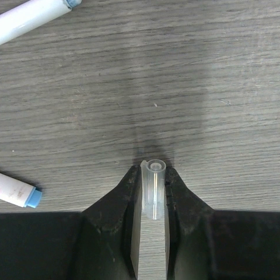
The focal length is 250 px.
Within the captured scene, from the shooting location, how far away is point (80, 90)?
124 mm

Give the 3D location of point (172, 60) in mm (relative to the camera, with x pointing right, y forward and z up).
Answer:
(15, 114, 36)

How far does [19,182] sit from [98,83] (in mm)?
80

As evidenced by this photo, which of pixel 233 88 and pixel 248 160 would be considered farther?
pixel 248 160

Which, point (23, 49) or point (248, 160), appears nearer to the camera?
point (23, 49)

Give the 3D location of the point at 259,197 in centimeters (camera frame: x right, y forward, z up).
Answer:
(7.8, 15.9, -3.8)

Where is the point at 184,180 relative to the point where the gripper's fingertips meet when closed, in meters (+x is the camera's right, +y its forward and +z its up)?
(0.020, 0.004, -0.006)

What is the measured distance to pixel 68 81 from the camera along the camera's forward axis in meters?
0.121

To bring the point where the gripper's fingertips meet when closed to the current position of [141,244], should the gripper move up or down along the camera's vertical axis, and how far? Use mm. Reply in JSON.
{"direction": "down", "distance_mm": 60}

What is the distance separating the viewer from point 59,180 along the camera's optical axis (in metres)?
0.156

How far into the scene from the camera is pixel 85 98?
0.413ft

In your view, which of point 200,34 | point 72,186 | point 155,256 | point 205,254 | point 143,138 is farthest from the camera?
point 155,256

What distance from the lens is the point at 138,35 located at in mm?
109

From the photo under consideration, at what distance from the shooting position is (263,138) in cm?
13.5

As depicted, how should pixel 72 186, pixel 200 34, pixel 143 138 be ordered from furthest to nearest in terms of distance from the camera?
pixel 72 186, pixel 143 138, pixel 200 34

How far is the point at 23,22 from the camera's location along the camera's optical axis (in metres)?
0.101

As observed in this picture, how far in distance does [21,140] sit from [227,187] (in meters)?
0.124

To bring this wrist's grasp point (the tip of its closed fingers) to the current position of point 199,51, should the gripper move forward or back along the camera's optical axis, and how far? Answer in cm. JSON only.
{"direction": "back", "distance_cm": 3.8}

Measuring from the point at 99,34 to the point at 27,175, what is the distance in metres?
0.095

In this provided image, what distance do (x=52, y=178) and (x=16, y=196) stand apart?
0.073 feet

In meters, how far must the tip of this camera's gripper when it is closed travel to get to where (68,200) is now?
0.059

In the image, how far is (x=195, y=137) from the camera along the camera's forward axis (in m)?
0.136

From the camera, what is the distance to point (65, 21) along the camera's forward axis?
10.7cm

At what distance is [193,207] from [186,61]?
0.066 meters

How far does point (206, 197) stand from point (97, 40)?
11.3 centimetres

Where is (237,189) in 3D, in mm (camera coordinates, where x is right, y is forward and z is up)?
(62, 156, -32)
